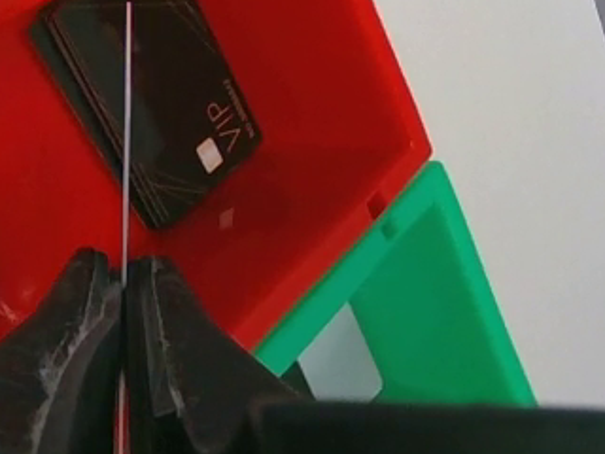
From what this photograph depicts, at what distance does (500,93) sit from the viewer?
0.445 m

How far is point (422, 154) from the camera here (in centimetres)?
27.5

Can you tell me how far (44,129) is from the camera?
0.257 meters

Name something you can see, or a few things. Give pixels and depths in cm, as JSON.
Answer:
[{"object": "black card", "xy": [182, 97], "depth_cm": 28.6}]

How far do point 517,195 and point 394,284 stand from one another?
170 mm

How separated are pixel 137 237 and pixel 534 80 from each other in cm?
27.0

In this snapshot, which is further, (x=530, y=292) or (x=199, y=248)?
(x=530, y=292)

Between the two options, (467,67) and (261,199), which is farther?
(467,67)

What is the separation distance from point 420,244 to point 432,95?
0.437 ft

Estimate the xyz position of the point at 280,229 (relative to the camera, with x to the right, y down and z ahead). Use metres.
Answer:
(-0.008, 0.001, 0.266)

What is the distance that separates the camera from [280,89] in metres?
0.290

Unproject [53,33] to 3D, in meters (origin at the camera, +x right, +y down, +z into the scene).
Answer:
(-0.080, -0.062, 0.250)

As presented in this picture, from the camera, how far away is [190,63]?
286 millimetres

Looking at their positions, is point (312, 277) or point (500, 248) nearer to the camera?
point (312, 277)

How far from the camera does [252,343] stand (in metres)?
0.230

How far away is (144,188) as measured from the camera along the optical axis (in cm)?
28.0

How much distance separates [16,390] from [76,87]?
20.1 cm

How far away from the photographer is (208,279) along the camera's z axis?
0.257 metres
